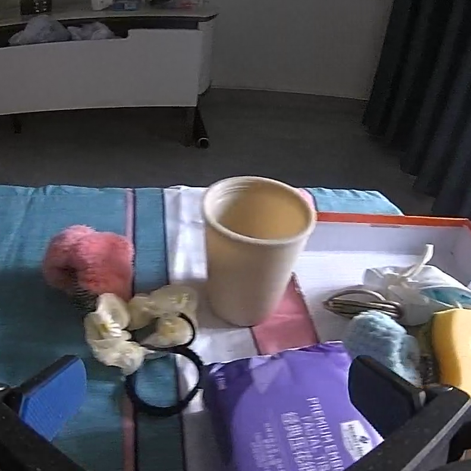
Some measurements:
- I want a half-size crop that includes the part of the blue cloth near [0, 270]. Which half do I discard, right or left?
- Right.
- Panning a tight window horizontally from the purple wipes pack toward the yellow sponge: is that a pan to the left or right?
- Right.
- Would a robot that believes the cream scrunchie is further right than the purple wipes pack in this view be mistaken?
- Yes.
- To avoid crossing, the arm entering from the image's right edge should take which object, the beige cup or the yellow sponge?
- The yellow sponge.
